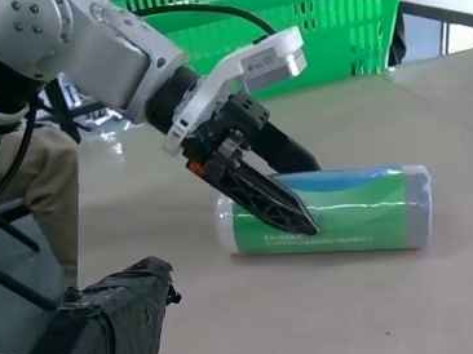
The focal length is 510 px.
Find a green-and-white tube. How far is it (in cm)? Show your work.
Pixel: (365, 209)
Opposite edges: (321, 172), (325, 250)
Size in the image = sqrt((325 - 321)**2 + (250 - 172)**2) = 78 px
Physical size ~ 5.4 cm
Distance = focal length * physical size / size in the image = 510 * 5.4 / 78 = 35.3 cm
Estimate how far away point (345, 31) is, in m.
0.634
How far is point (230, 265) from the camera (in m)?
0.369
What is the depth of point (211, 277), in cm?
36.1
